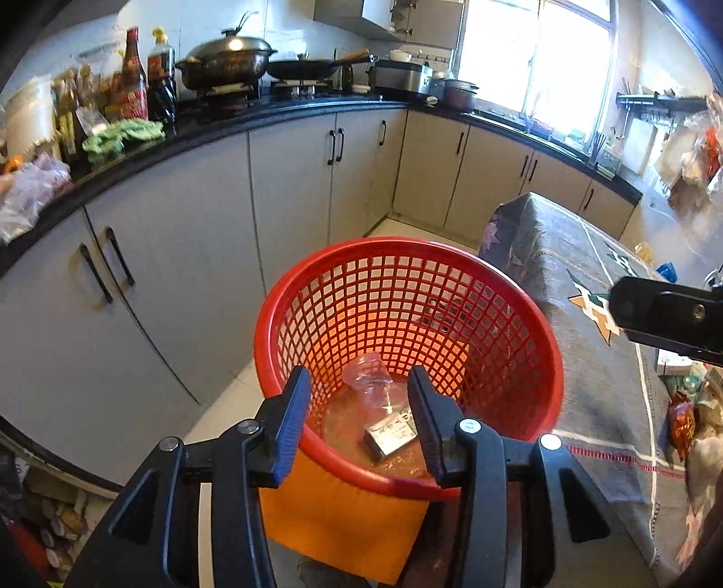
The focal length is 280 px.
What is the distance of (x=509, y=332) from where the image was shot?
209mm

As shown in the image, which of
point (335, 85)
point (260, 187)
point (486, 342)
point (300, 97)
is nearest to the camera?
point (486, 342)

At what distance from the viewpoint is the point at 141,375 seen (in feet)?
1.535

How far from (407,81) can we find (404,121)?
24.5 cm

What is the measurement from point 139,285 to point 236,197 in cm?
30.0

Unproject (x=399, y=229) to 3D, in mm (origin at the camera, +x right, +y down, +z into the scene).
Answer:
(245, -434, 1661)

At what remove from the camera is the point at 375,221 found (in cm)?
155.9

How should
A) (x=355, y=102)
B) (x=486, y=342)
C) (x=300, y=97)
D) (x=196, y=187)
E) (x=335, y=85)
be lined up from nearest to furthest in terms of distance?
(x=486, y=342) < (x=196, y=187) < (x=300, y=97) < (x=355, y=102) < (x=335, y=85)

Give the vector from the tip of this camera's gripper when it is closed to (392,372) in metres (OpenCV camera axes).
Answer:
(0.038, 0.049, 0.185)

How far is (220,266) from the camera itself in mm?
622

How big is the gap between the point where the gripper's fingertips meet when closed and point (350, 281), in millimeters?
128

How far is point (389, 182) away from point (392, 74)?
26.20 inches

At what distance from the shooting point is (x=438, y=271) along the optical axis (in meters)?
0.253

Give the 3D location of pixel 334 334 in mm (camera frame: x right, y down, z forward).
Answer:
(-24, 32, 267)

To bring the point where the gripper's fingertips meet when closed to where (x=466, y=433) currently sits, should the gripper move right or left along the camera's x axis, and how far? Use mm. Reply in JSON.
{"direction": "right", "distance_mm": 31}

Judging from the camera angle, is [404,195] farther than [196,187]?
Yes

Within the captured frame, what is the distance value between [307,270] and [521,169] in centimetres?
149.5

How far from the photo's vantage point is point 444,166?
1390 mm

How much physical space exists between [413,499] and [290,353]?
0.441 feet

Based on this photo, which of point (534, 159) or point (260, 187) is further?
point (534, 159)

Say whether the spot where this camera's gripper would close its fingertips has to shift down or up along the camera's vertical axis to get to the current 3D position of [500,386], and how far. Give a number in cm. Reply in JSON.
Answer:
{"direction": "down", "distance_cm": 3.8}

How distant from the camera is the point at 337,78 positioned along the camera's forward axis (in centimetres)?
125.5

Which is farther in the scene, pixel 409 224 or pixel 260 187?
pixel 409 224

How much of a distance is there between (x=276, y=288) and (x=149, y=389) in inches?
23.15

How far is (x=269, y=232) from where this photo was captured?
75.5cm

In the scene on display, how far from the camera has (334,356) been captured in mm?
276

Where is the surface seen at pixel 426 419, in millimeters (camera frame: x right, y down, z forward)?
(22, 39, 83)
